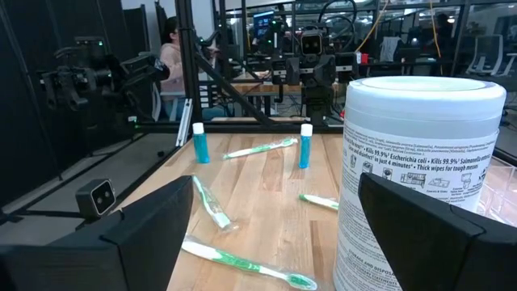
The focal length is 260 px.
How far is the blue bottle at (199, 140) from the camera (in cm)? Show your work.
True span: about 9.4 cm
Endpoints: (196, 122), (204, 162)
Span in pixels = sqrt((204 - 196)^2 + (162 - 122)^2) = 41 px
Distance from the camera = focal length * true span / span in pixels = 260 * 9.4 / 41 = 59.6 cm
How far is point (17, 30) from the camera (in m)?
2.087
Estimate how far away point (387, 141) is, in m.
0.153
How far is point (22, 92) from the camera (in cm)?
219.3
